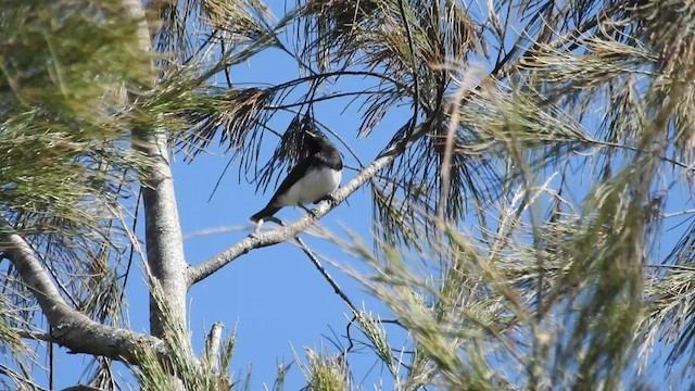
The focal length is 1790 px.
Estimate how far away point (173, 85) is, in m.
1.724
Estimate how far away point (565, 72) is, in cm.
179.8
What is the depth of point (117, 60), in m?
1.451
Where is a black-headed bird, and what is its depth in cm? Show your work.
Position in the image: (307, 178)
Edge pixels: (257, 222), (337, 148)
Size in pixels = sqrt((337 - 257)**2 + (222 - 148)**2) = 109 px
True size ~ 17.6 cm
Distance = focal length * true size / size in pixels = 1790 * 17.6 / 109 = 289.0 cm
